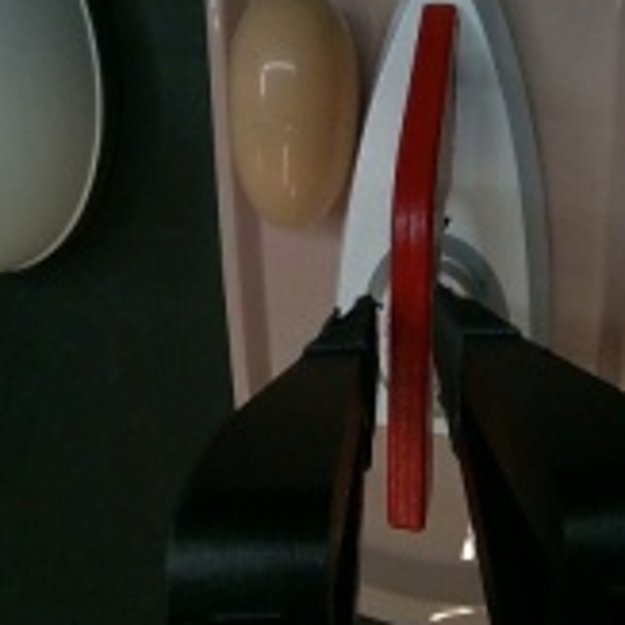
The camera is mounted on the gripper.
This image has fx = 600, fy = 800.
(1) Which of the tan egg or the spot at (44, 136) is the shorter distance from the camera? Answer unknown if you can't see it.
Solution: tan egg
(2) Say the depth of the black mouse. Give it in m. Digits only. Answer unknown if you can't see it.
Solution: unknown
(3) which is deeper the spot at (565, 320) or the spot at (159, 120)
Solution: spot at (159, 120)
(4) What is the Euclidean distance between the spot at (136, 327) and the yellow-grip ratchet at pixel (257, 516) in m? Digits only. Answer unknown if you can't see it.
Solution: unknown
